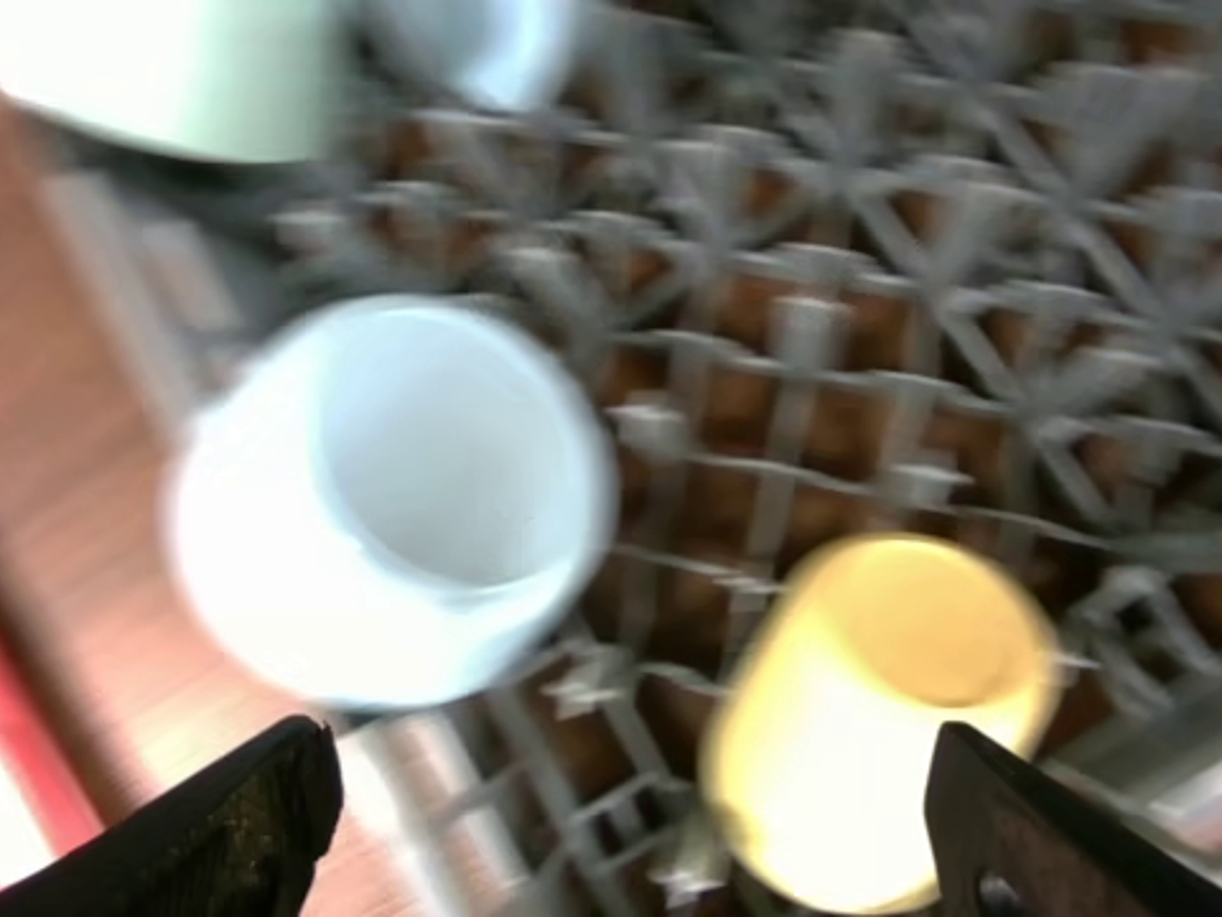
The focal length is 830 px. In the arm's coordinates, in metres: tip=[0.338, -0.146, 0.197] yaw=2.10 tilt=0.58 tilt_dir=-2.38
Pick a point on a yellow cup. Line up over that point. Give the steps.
Yellow cup: pixel (905, 645)
Going straight down, the gripper lands at: (710, 629)
Offset right in the picture: about 0.048 m
Offset up in the picture: about 0.005 m
Picture right, in the arm's axes = (cos(yaw), sin(yaw)) = (cos(2.10), sin(2.10)) = (-0.505, 0.863)
Picture up, in the arm's axes = (-sin(yaw), cos(yaw)) = (-0.863, -0.505)
Move = offset right * picture right + offset up * picture up = 0.048 * (-0.505, 0.863) + 0.005 * (-0.863, -0.505) = (-0.029, 0.039) m
Goal = tip + move = (0.338, -0.146) + (-0.029, 0.039) = (0.309, -0.107) m
Length of the move = sqrt((-0.029)^2 + 0.039^2) = 0.049 m
Lined up before moving (within 0.02 m)? 0.049 >= 0.02, so no
